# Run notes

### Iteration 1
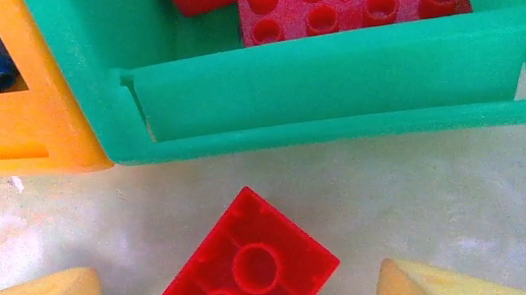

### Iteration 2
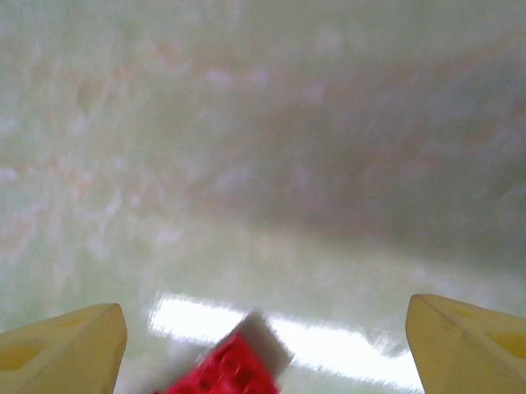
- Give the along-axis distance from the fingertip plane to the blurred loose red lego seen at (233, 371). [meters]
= 0.039
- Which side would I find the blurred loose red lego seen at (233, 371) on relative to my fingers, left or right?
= left
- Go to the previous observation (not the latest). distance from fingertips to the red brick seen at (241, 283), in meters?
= 0.014

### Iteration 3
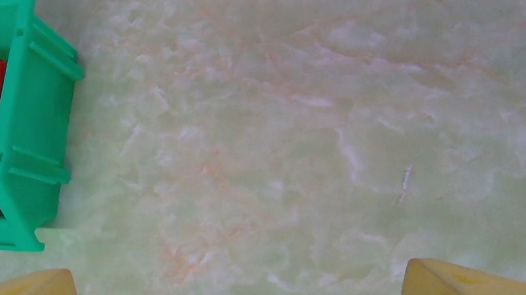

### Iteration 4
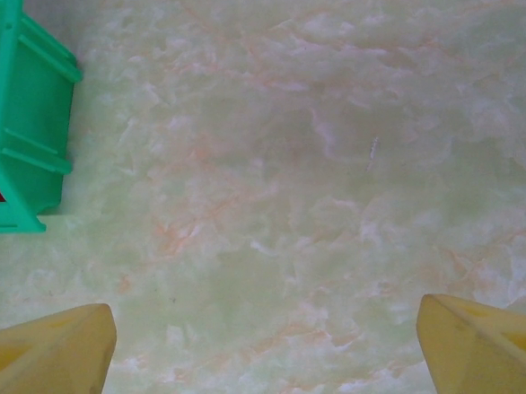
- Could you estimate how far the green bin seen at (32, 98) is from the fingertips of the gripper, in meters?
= 0.270
